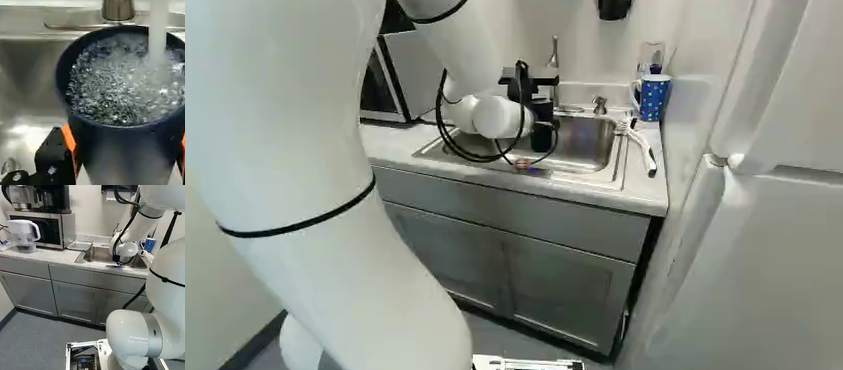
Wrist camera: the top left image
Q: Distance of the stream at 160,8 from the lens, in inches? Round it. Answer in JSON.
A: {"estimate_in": 4}
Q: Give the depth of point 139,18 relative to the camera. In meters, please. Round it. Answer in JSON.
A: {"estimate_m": 0.33}
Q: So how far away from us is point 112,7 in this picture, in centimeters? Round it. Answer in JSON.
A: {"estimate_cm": 31}
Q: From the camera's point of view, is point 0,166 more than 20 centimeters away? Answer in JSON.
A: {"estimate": true}
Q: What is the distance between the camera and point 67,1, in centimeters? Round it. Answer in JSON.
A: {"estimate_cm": 42}
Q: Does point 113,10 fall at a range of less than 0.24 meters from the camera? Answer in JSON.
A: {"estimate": false}
